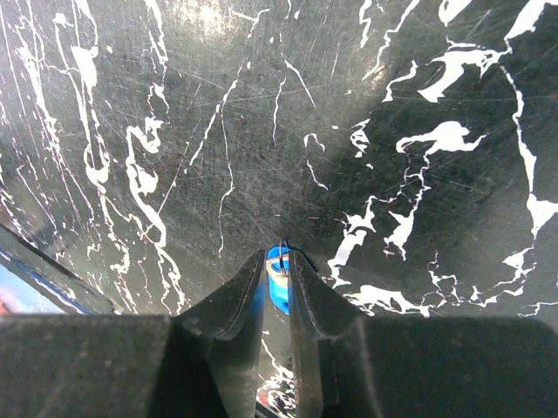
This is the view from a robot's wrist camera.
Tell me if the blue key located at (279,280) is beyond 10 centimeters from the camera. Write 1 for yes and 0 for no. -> 1
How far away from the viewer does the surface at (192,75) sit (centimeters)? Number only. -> 13.1
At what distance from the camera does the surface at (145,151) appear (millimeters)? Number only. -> 173
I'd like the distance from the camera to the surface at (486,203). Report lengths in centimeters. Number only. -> 10.3
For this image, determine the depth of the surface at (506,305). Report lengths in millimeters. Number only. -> 121
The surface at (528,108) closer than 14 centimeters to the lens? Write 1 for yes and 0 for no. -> 1
